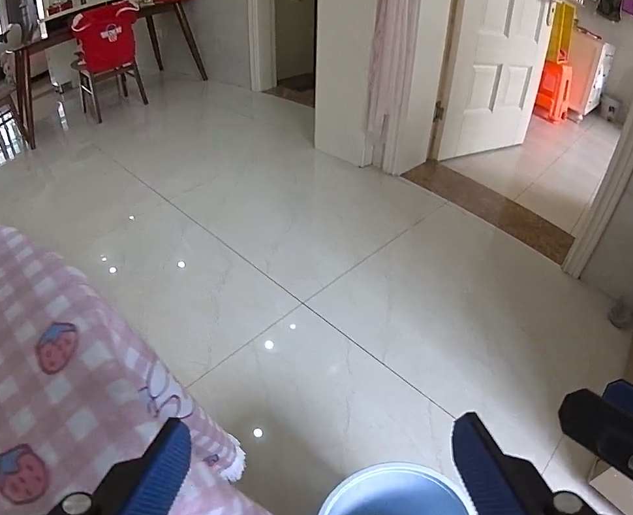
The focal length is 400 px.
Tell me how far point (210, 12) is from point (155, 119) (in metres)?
0.974

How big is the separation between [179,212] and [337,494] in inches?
47.79

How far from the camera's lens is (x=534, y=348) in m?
1.009

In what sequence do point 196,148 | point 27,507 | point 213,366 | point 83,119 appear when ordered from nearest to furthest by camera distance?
point 27,507, point 213,366, point 196,148, point 83,119

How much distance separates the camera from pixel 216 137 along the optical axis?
196.4 cm

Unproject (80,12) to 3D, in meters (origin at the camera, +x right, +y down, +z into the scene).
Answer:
(-2.241, -2.477, 2.861)

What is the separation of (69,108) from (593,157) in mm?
3922

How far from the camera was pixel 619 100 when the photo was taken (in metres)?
2.981

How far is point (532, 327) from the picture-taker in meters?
1.069

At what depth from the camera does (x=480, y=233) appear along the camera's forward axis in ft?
4.576

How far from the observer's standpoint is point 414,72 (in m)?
1.392

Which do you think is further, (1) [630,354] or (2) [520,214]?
(2) [520,214]

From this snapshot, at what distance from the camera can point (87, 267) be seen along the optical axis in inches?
48.39

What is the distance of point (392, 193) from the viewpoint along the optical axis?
5.167 ft

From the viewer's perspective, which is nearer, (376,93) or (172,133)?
(376,93)

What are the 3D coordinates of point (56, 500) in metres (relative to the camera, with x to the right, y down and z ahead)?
(-0.101, 0.088, 0.108)

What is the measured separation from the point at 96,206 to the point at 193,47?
1.799 metres
